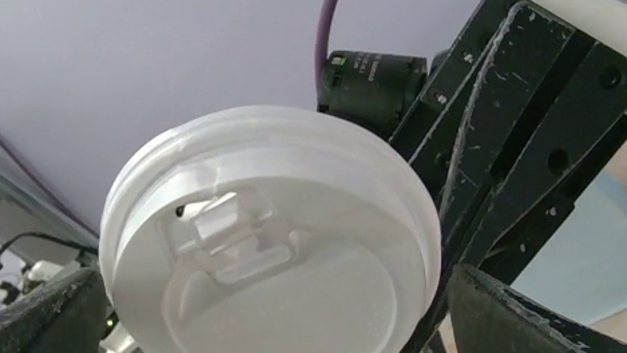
In this image, how far are the gripper's fingertips from the white sip lid? -> about 0.3 in
